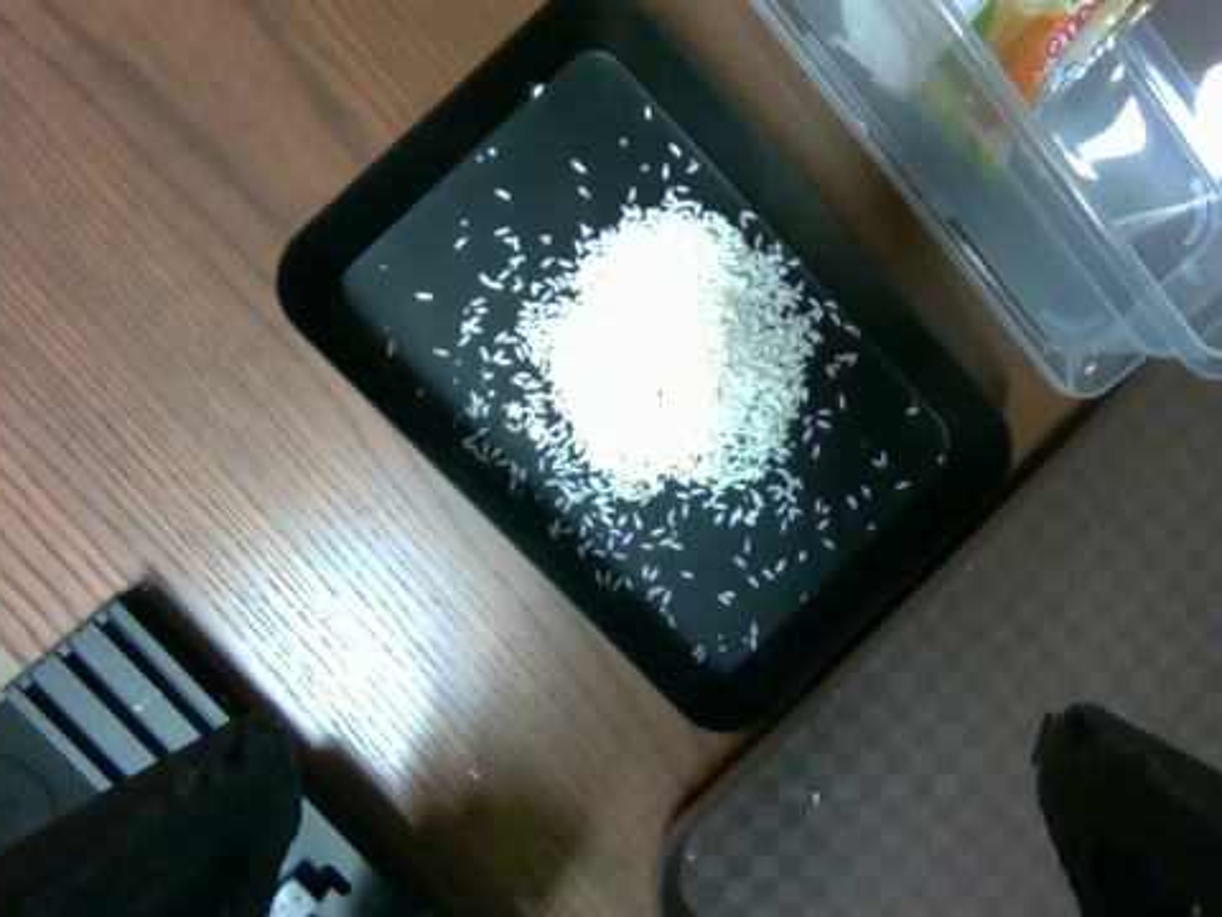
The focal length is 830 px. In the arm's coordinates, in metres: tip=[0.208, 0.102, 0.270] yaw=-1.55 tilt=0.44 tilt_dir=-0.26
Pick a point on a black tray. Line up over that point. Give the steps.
Black tray: pixel (625, 100)
Where the gripper would land: (583, 510)
Gap right in the picture ≈ 0.017 m
Gap up in the picture ≈ 0.182 m
Picture right, in the arm's axes = (cos(yaw), sin(yaw)) = (cos(-1.55), sin(-1.55)) = (0.021, -1.000)
Picture up, in the arm's axes = (-sin(yaw), cos(yaw)) = (1.000, 0.021)
Move = gap right · picture right + gap up · picture up = 0.017 · (0.021, -1.000) + 0.182 · (1.000, 0.021) = (0.182, -0.013) m
Target = tip + move = (0.208, 0.102) + (0.182, -0.013) = (0.390, 0.089) m
Distance to move = √(0.182² + (-0.013)²) = 0.182 m
Lined up before moving (within 0.02 m)? 0.182 ≥ 0.02, so no
